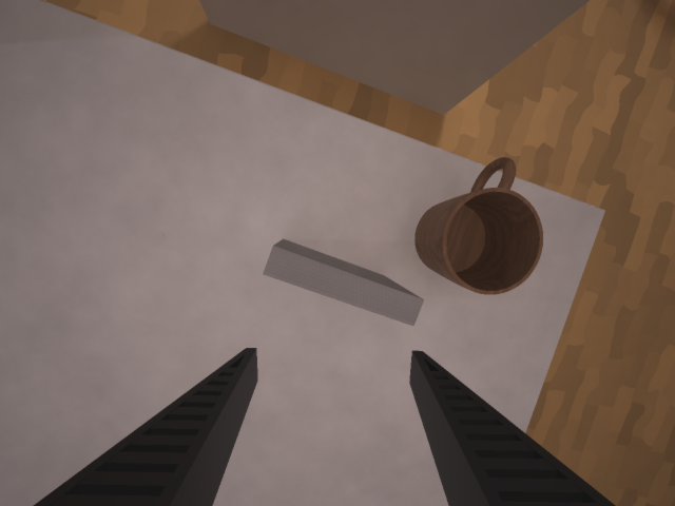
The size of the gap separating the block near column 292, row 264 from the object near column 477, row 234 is 3.7 centimeters.
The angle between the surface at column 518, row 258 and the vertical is 3°.
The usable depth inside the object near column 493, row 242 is 7.0 centimeters.
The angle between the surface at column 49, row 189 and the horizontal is 0°.
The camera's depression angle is 82°.
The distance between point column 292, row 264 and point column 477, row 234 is 21.6 centimeters.
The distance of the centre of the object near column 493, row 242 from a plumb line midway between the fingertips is 15.0 centimeters.
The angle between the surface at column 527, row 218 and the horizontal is 88°.
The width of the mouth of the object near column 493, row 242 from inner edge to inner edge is 8.2 centimeters.
